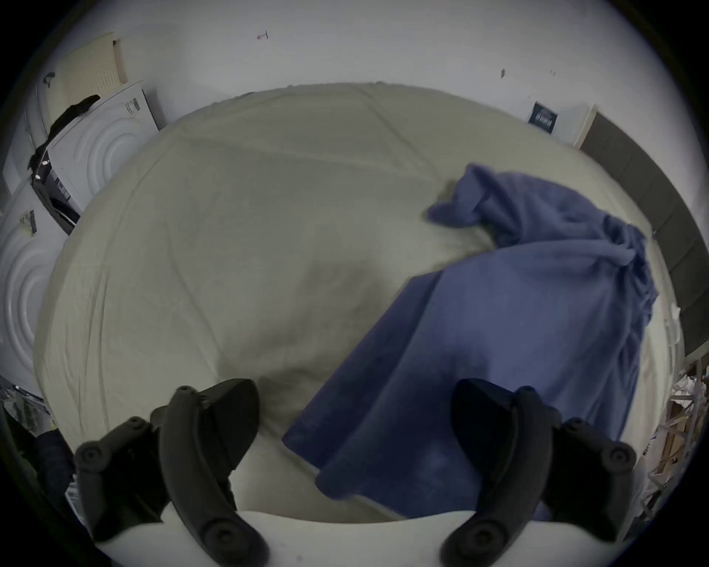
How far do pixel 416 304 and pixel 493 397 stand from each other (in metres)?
0.059

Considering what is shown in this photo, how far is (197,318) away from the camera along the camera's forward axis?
10.8 cm

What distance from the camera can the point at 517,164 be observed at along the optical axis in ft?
0.704

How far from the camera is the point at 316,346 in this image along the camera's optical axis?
10.3cm

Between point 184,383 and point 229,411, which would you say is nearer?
point 229,411

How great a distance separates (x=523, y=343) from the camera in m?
0.100

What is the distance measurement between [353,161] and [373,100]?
29.6cm

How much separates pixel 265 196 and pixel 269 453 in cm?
18.0

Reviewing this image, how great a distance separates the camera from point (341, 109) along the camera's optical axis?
0.277 metres

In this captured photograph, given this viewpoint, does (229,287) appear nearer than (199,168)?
Yes

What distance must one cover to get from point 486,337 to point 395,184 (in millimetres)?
135

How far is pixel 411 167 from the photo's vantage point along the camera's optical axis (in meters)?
0.176

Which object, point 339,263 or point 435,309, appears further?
point 339,263

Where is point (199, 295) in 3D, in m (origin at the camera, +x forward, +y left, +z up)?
(0.115, 0.103, -0.007)

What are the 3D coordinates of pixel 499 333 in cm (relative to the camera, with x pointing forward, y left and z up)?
(9.9, -8.2, -2.8)

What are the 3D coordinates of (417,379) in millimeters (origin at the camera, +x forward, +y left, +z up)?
(89, -29, -44)

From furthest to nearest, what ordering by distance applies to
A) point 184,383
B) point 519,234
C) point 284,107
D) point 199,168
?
1. point 284,107
2. point 199,168
3. point 519,234
4. point 184,383

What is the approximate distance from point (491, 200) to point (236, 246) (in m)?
0.186

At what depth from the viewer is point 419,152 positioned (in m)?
0.194

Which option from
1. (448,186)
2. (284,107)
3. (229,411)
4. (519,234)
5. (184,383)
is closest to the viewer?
(229,411)

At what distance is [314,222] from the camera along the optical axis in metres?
0.140

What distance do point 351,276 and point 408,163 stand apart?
13.9 centimetres

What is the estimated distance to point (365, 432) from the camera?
7.8cm
